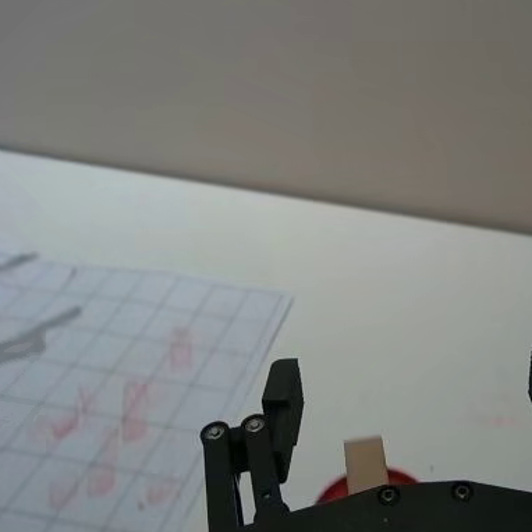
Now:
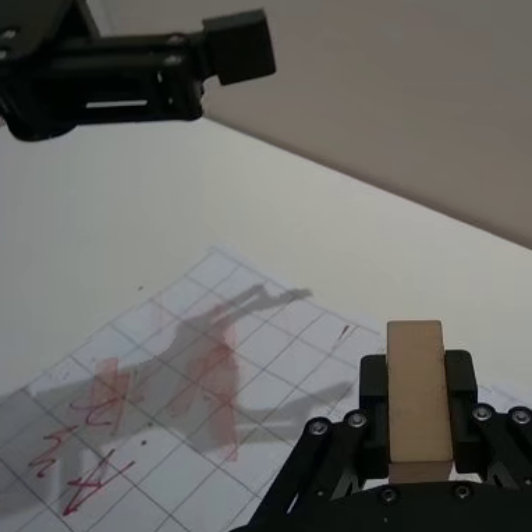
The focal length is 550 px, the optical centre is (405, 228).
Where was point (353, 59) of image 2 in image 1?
[39, 53]
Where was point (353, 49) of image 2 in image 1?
[36, 44]
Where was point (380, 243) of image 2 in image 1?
[101, 205]
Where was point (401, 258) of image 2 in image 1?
[121, 213]
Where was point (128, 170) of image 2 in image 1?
out of view
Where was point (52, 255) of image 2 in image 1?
out of view
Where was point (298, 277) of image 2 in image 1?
[24, 245]
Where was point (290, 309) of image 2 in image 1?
[18, 270]
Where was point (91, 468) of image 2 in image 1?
out of view
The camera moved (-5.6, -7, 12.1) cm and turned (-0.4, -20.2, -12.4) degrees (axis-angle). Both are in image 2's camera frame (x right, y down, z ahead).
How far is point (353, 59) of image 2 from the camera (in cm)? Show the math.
Same point in image 1: (39, 53)
Lens distortion: too large to triangulate
Depth by eye ≈ 40.8 cm
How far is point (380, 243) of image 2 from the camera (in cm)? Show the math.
Same point in image 1: (101, 205)
Lens distortion: small
Without the rotation = (101, 205) rotated by (0.4, 20.2, 12.4) degrees = (330, 166)
Parallax in y = 166 - 243 = -77 px
Pixels from centre = 166 - 228 = -62 px
Depth = (focal length · move down - pixels from centre · move ahead) / parallax = (550 · (-7) - (-62) · 12.1) / (-77) = (-3850 - (-750.2)) / (-77) = -3099.8 / (-77) = 40.3 cm
